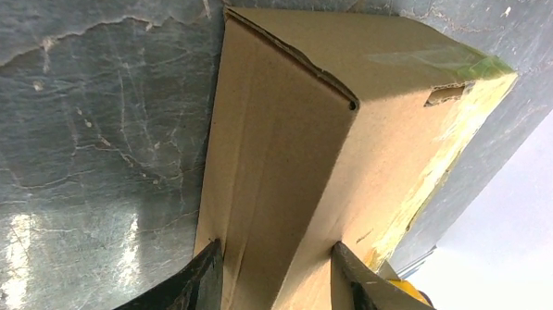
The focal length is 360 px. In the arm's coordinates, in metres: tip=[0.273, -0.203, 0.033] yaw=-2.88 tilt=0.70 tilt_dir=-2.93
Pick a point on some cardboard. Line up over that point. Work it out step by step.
Cardboard: pixel (345, 115)
Going straight down, the gripper lands at: (276, 250)
Error right in the image ≈ 0.003 m
Error up in the image ≈ 0.080 m
Image right, in the arm's axes = (cos(yaw), sin(yaw)) = (cos(-2.88), sin(-2.88)) = (-0.966, -0.259)
Image up, in the arm's axes = (-sin(yaw), cos(yaw)) = (0.259, -0.966)
Move = error right · image right + error up · image up = 0.003 · (-0.966, -0.259) + 0.080 · (0.259, -0.966) = (0.018, -0.078) m
New position = tip + move = (0.273, -0.203) + (0.018, -0.078) = (0.291, -0.281) m
Distance to move = √(0.018² + (-0.078)²) = 0.080 m
Lined up before the move (within 0.02 m)? 0.080 ≥ 0.02, so no
